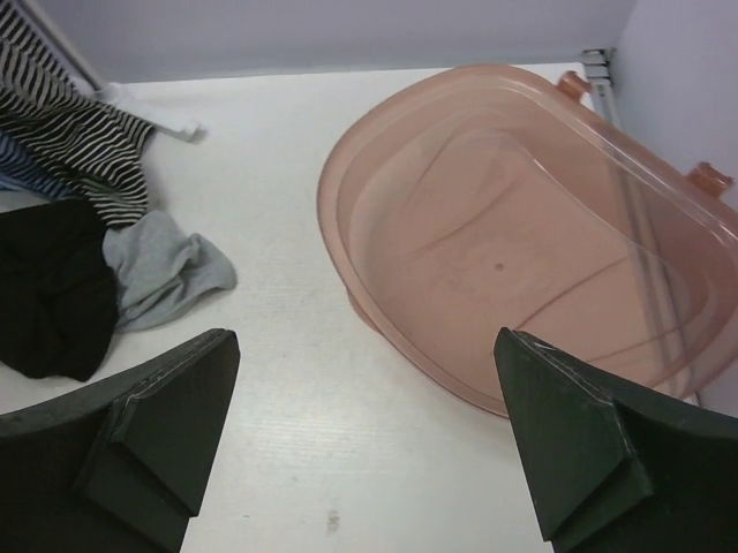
Say which is more distant from the camera: point (21, 207) or point (221, 449).
Point (21, 207)
Work out how far point (205, 385) is from the camera's viewpoint. [cm]
12.3 cm
distance from camera to point (28, 432) (cm)?
6.2 cm
Tell me if point (182, 256) is beyond 100 cm from the camera. Answer yes or no.
No
Quick one: depth of point (226, 16) (cm)?
70.9 cm
Is point (647, 400) more than 20 cm from where the picture was taken? Answer yes or no.
No
